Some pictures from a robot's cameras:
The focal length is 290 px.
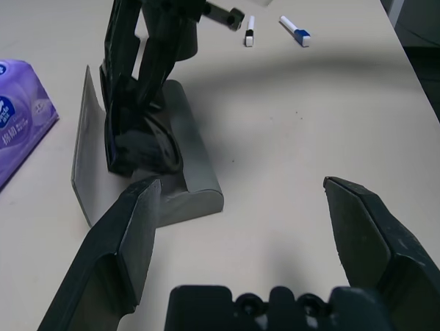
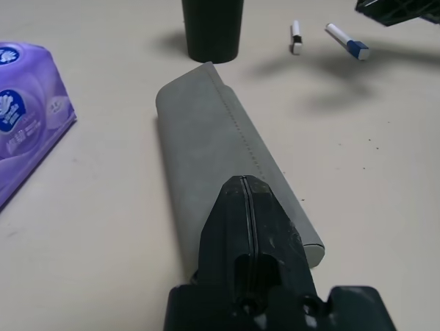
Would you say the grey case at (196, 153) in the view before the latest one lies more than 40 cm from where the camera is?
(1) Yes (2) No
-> 2
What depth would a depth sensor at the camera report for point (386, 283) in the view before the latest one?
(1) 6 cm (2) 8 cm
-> 2
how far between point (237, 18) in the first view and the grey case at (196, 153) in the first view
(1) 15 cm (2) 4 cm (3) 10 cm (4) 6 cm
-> 3
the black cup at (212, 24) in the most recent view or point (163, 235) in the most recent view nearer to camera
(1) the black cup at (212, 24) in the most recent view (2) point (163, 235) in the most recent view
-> 2
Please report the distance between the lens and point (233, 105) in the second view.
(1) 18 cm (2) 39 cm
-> 1
